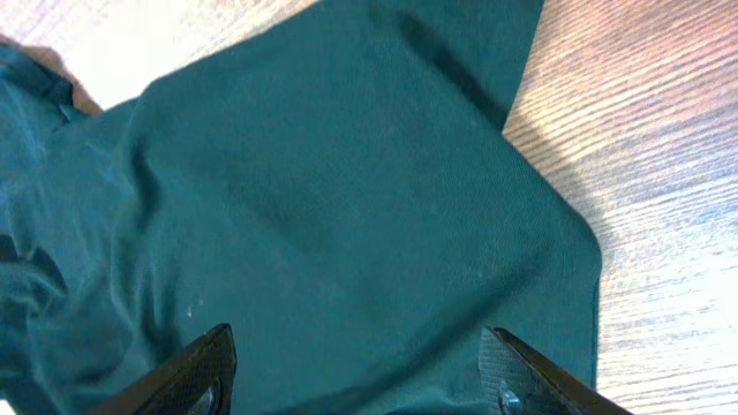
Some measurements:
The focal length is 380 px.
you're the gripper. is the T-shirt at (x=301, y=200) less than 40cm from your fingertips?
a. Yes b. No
a.
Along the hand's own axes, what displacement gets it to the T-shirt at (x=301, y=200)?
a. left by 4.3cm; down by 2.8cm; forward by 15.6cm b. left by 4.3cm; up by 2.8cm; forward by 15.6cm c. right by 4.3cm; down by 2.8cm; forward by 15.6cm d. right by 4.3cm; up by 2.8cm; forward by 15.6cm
a.
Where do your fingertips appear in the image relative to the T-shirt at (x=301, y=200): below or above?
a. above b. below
b.
